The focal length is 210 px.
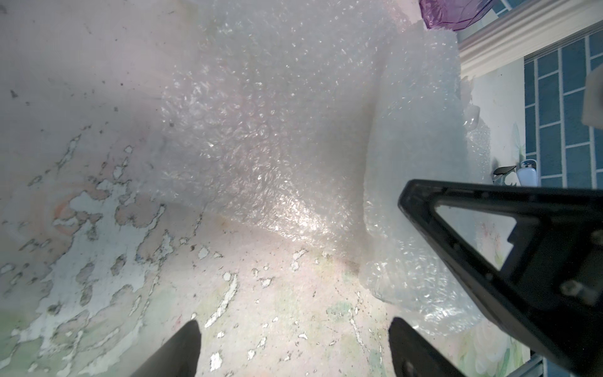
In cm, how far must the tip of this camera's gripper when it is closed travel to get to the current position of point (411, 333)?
4.6

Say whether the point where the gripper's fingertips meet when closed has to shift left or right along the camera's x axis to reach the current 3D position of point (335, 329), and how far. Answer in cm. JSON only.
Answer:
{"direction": "right", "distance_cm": 3.9}

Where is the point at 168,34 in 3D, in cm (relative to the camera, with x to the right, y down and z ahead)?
(-9.1, -10.9, 15.0)

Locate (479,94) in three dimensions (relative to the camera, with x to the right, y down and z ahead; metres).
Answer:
(0.347, -0.185, 0.398)

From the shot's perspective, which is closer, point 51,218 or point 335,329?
point 51,218

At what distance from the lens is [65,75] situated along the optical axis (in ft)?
0.41

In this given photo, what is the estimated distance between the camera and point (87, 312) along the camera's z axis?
0.12 m

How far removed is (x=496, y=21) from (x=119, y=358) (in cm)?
49.3

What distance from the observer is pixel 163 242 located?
145mm

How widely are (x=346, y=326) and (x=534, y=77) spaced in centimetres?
80.5

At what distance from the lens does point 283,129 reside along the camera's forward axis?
0.623 feet

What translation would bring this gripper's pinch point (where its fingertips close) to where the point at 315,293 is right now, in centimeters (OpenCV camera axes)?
(1.8, 3.5, 10.7)

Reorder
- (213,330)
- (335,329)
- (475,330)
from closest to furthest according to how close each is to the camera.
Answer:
(213,330) → (335,329) → (475,330)

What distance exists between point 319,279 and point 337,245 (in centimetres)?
3.7

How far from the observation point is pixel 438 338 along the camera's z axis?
301 millimetres

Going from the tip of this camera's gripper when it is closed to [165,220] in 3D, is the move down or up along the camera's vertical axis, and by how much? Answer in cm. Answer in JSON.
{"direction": "up", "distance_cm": 3.6}

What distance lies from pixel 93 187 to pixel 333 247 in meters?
0.19

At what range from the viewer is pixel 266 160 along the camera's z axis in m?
0.18

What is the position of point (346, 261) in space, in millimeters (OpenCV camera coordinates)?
(53, 63, 222)

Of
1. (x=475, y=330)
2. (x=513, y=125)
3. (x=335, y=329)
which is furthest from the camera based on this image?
(x=513, y=125)

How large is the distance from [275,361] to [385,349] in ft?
0.47

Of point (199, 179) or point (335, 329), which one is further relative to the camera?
point (335, 329)

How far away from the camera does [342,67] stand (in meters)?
0.23

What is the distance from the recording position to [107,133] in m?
0.13

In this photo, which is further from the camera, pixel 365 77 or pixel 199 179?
pixel 365 77

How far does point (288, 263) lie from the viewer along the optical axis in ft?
0.62

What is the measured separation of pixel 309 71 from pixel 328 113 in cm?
4.1
